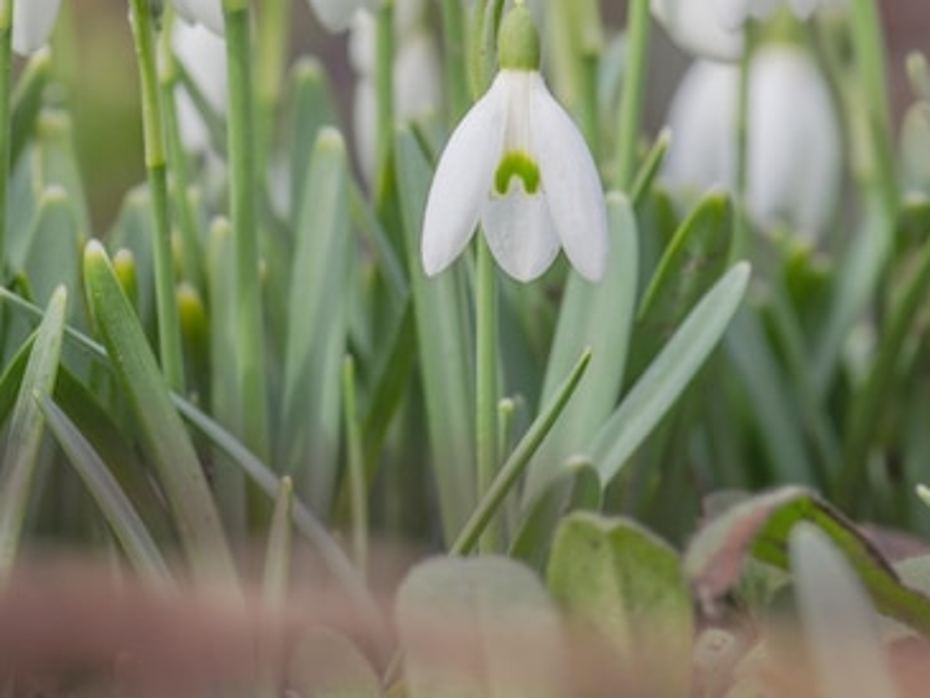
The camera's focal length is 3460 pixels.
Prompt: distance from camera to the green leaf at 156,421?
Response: 32.8 centimetres

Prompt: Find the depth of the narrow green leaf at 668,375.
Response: 34.1 centimetres

